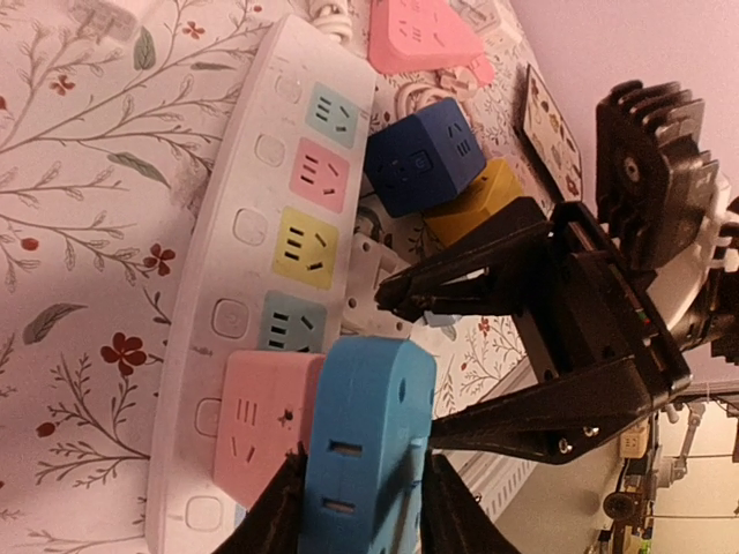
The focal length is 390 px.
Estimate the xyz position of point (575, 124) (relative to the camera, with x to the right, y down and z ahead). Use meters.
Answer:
(0.423, -0.298, 0.680)

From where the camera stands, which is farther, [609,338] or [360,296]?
[360,296]

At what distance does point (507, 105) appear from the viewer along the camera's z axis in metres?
0.478

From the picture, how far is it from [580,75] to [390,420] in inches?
32.46

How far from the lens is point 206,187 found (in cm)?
18.6

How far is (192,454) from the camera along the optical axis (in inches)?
5.20

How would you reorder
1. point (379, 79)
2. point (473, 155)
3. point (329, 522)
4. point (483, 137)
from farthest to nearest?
point (483, 137) → point (379, 79) → point (473, 155) → point (329, 522)

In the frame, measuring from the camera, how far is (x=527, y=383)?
0.382 m

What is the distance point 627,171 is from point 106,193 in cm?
20.2

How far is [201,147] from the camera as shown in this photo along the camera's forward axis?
0.612 ft

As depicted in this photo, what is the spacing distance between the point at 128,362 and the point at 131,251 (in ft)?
0.164

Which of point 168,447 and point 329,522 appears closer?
point 329,522

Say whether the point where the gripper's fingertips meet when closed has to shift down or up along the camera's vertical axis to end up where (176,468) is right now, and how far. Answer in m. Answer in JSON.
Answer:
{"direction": "down", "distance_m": 0.024}

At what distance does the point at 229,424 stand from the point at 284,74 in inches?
6.90

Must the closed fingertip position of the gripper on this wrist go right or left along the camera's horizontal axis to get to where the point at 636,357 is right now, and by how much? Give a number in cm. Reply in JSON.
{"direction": "right", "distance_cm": 9.2}

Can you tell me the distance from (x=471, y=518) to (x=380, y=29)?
1.071 ft

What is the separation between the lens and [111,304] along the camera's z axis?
147 millimetres

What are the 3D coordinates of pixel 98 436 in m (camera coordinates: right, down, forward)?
(-0.114, 0.070, 0.131)

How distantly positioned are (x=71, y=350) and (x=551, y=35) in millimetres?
905

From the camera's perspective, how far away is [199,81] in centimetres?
18.9

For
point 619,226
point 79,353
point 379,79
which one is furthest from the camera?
point 379,79

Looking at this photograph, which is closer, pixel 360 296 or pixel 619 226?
pixel 619 226

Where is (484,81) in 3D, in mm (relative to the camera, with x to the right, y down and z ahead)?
(139, -223, 411)

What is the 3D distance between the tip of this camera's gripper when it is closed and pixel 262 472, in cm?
4.3

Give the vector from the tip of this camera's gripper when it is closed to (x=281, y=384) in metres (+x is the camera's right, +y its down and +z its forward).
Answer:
(-0.027, -0.017, 0.023)

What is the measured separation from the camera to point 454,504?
0.220ft

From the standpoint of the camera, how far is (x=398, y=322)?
9.65 inches
